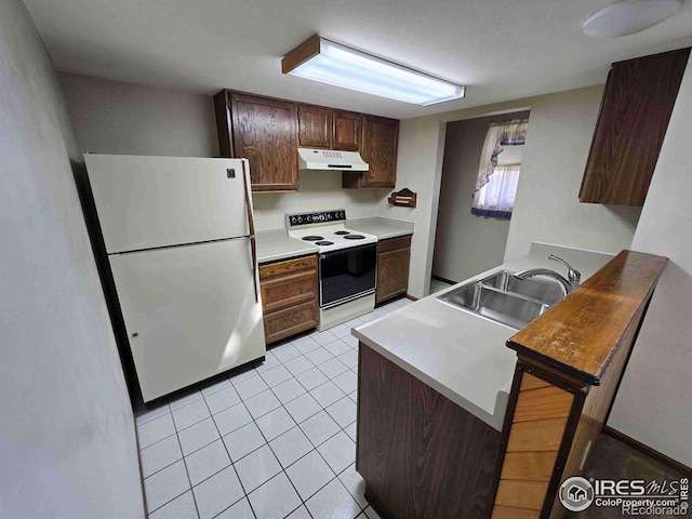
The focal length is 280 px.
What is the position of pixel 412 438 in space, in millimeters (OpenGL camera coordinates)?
(252, -678, -1063)

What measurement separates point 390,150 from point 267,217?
1.65m

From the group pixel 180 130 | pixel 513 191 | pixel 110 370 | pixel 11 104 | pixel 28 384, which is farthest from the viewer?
pixel 513 191

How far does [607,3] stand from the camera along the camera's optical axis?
3.31 ft

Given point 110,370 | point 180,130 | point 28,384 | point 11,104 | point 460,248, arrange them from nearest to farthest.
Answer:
point 28,384 → point 11,104 → point 110,370 → point 180,130 → point 460,248

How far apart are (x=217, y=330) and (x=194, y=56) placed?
5.54ft

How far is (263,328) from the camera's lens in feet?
7.49

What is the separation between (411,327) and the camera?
1.23 meters

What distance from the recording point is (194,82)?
1982mm

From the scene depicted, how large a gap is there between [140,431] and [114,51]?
2175 millimetres

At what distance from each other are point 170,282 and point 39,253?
115 cm

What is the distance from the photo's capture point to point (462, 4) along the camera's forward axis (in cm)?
104

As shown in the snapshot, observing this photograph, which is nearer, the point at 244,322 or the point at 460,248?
the point at 244,322

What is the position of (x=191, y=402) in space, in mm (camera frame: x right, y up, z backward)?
(-1078, -1003, -1963)

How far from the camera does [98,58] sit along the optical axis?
61.6 inches

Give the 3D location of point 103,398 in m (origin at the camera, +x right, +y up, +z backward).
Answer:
(-0.85, -0.49, -0.99)

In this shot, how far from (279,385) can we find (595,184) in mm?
2525

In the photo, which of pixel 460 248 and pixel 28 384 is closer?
pixel 28 384

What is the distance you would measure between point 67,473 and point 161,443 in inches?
53.5

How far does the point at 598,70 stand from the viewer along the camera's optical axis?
1.67 m

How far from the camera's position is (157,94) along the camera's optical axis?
2117mm

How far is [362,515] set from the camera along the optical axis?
4.35 ft

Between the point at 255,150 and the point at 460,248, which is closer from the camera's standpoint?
the point at 255,150
